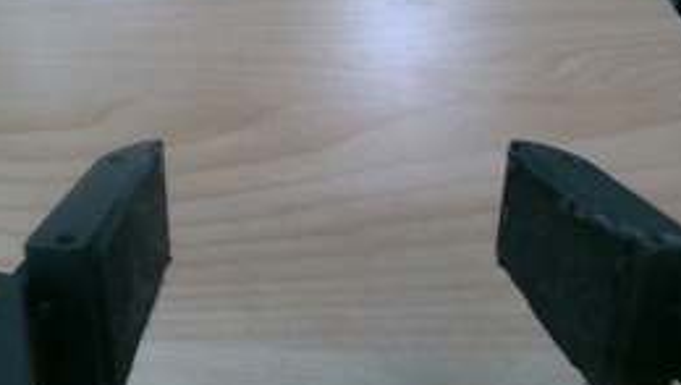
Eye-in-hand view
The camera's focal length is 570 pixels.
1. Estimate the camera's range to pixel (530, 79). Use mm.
About 198 millimeters from the camera.
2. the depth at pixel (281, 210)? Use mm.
I'd estimate 161 millimeters.
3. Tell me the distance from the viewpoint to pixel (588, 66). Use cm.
I'd estimate 20.3 centimeters.
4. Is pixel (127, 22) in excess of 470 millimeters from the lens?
no
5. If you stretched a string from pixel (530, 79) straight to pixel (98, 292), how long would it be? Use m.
It's about 0.168 meters.
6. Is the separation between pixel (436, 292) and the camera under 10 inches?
yes
